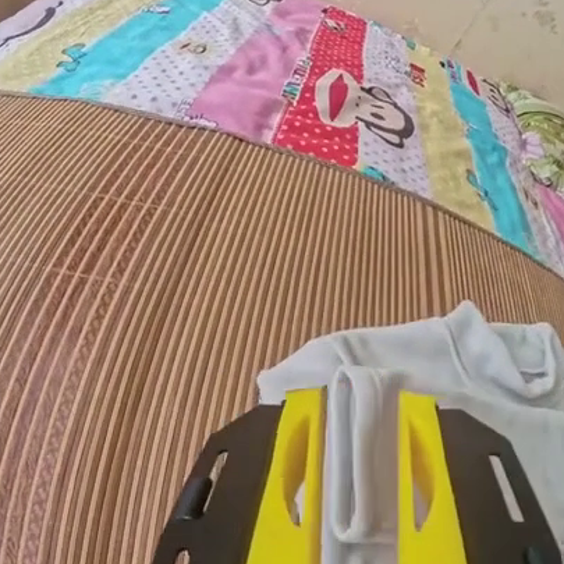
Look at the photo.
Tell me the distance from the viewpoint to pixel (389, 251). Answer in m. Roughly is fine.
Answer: 0.44
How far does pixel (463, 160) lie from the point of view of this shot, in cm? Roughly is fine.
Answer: 66
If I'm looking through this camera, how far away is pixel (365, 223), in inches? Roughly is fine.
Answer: 18
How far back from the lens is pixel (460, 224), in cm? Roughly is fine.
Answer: 52
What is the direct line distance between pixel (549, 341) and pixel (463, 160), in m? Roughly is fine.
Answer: 0.40
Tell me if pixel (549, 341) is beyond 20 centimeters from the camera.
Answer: Yes
